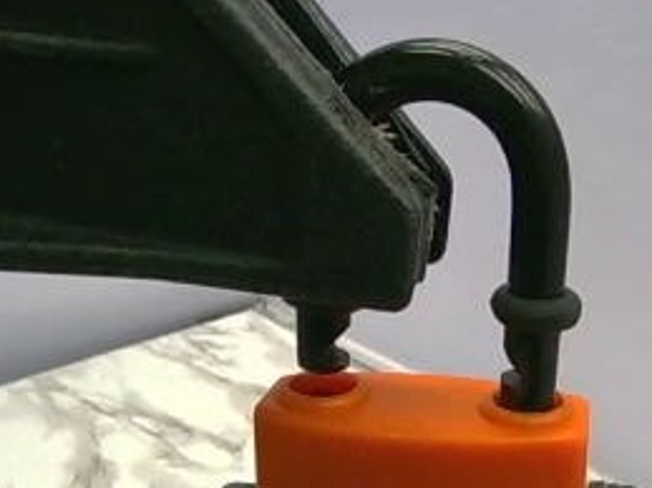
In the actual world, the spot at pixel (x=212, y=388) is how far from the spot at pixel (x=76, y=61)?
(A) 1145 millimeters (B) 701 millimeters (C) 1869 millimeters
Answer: (B)
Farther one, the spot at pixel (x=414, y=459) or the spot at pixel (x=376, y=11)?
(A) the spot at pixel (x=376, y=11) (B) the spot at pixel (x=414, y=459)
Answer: (A)
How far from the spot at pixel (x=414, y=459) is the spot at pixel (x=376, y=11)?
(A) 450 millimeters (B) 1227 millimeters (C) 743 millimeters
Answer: (C)
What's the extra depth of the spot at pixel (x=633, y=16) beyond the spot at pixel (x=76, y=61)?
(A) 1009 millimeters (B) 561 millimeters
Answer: (B)
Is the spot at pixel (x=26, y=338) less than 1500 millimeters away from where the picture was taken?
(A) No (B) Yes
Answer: (B)
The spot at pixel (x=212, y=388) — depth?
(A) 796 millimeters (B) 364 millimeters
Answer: (A)
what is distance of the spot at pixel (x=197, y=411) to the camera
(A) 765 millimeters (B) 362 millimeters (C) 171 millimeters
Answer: (A)
